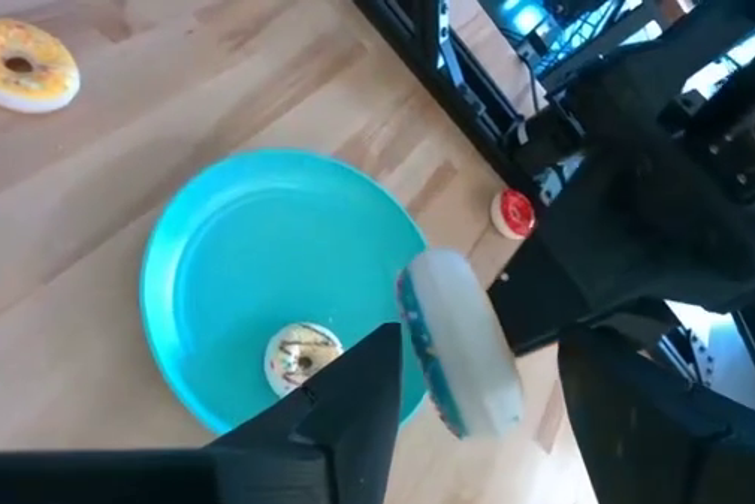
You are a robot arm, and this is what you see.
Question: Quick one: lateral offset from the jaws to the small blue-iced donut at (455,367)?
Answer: 0.008 m left.

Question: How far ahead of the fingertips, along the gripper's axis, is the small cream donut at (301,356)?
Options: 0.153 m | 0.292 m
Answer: 0.153 m

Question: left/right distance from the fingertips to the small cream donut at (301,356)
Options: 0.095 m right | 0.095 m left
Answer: 0.095 m left

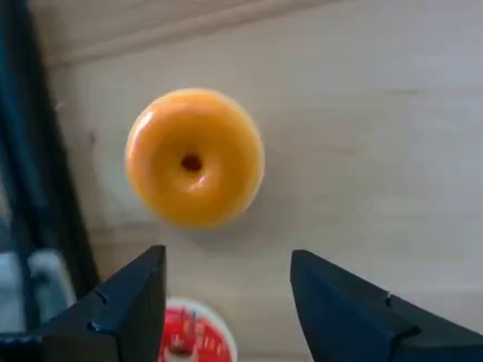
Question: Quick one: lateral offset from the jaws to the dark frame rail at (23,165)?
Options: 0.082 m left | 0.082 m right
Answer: 0.082 m left

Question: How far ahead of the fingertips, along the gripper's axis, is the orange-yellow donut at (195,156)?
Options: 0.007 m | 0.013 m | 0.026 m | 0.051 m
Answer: 0.026 m

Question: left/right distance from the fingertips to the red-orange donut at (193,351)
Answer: 0.014 m left.

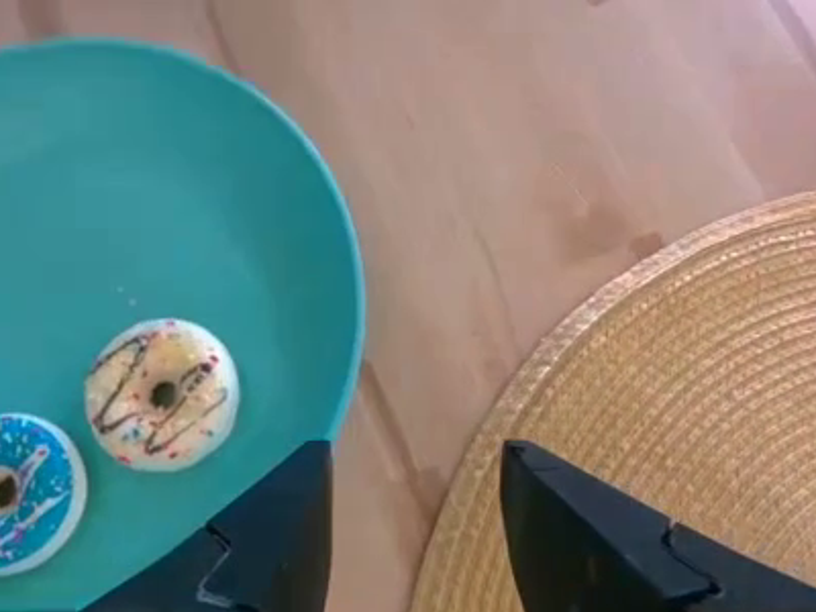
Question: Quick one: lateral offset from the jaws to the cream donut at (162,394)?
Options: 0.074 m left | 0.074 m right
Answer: 0.074 m left

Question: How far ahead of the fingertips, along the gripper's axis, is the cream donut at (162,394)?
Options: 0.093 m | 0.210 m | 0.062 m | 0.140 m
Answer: 0.093 m

